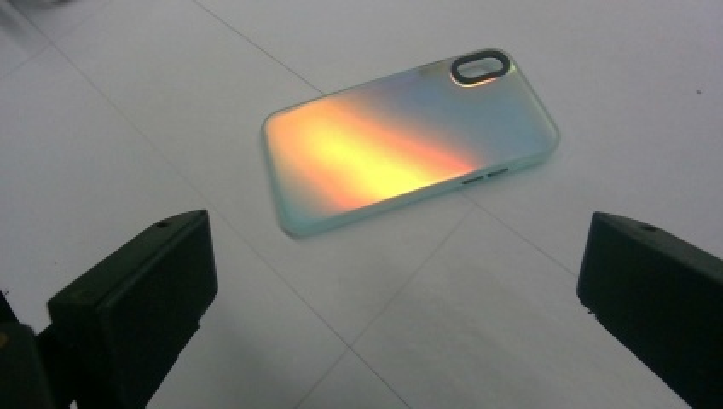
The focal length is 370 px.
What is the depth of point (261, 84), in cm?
23.3
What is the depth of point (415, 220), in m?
0.19
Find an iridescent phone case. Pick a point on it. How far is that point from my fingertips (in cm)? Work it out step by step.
Where the fingertips would meet: pixel (390, 225), depth ≈ 11.2 cm
Iridescent phone case: pixel (410, 135), depth ≈ 20.4 cm
Ahead = object depth - fingertip depth = 20.4 - 11.2 = 9.2 cm
Right of the fingertips ≈ 1.8 cm
Down from the fingertips ≈ -4.4 cm
Straight-line distance = √(ahead² + right² + down²) = √(9.2² + 1.8² + (-4.4)²) = 10.4 cm
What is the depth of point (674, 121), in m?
0.19
